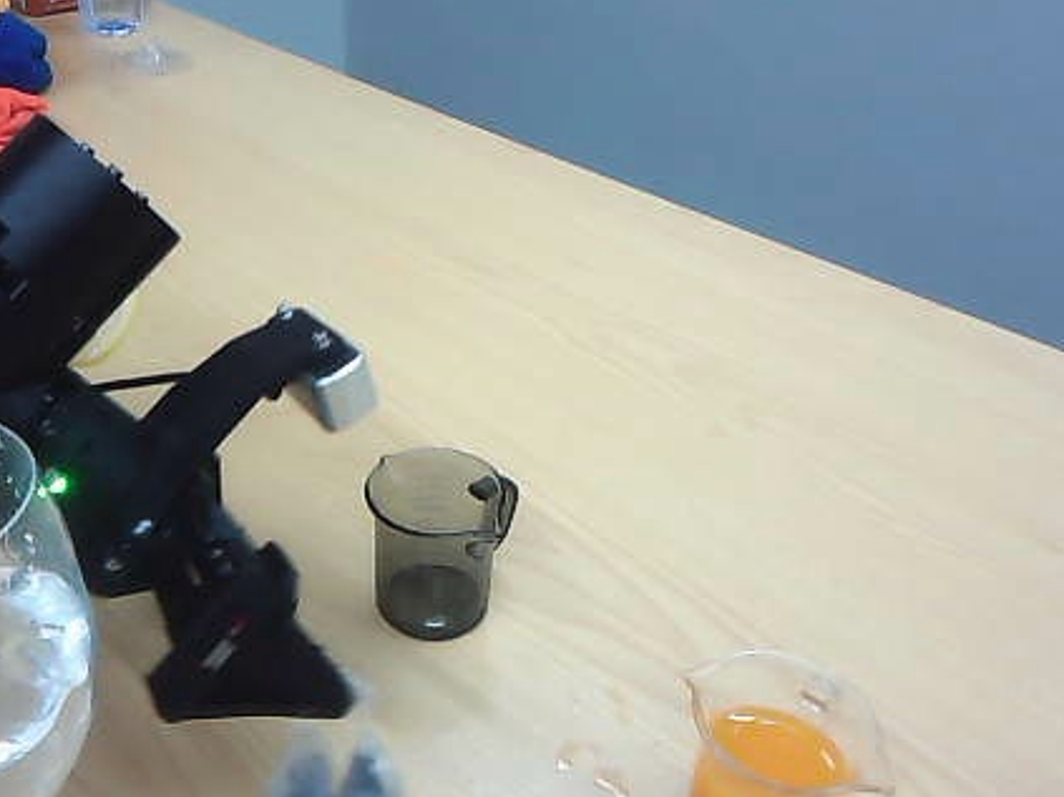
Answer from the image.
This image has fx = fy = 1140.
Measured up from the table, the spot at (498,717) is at 0 millimeters.
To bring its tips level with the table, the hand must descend 281 millimeters.
